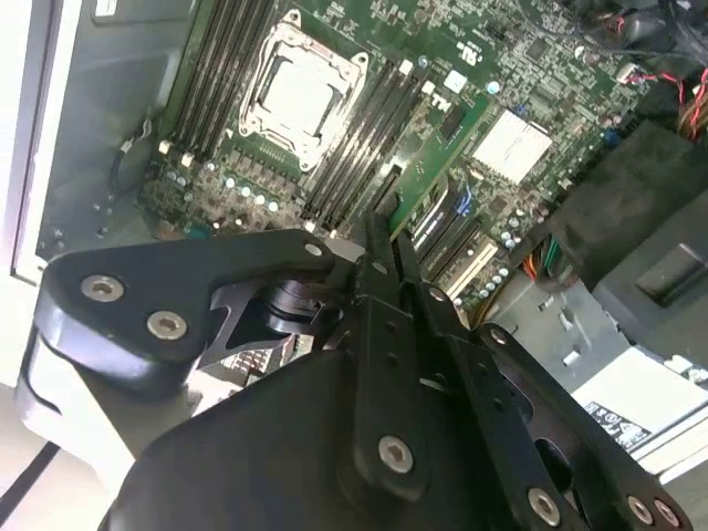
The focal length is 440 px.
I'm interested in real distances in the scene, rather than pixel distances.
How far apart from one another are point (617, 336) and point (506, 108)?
0.18 metres

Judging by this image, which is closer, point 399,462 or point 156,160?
point 399,462

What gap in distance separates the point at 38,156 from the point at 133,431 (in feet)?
0.70

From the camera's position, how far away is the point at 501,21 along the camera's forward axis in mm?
296

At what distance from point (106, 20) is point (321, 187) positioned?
18.7 cm

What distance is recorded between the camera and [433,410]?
8.9 cm

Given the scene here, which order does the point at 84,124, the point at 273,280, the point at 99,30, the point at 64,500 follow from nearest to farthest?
the point at 273,280
the point at 99,30
the point at 84,124
the point at 64,500

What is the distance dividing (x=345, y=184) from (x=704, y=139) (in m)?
0.24

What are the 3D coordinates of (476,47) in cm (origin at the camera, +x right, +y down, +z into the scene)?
(8.7, -15.1, 30.6)

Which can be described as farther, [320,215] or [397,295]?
[320,215]

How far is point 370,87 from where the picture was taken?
1.068 ft

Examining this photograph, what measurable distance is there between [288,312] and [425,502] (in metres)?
0.06

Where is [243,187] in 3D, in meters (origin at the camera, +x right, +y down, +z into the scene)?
(-0.093, -0.064, 0.376)

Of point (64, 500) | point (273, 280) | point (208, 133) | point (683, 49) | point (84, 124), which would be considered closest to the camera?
point (273, 280)

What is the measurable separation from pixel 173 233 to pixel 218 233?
0.04m

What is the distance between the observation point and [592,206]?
0.977 feet

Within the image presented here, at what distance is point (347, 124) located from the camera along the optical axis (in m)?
0.34

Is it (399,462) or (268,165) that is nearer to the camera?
(399,462)

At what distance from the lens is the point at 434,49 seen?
30.9cm

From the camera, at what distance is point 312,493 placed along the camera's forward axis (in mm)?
62

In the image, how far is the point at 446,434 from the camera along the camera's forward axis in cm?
8.3

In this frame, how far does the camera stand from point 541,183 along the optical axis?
1.150 feet

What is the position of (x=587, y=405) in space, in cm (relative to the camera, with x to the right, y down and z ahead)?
(14.7, 8.9, 27.1)
